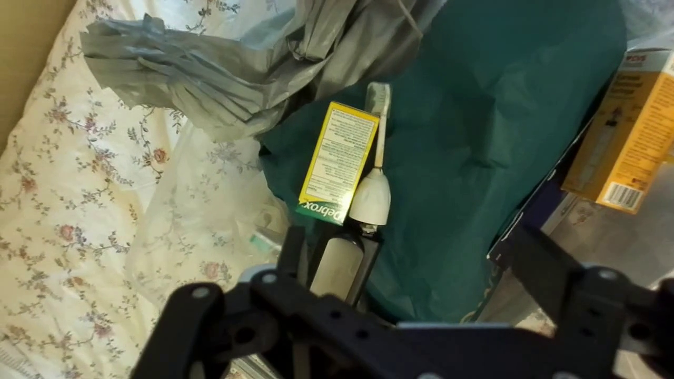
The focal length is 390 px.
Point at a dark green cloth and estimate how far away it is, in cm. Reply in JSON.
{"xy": [506, 75], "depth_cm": 24.3}
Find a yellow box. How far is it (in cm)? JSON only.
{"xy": [628, 140], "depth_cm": 31.1}
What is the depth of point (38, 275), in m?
0.796
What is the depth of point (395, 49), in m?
0.350
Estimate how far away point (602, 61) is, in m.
0.294
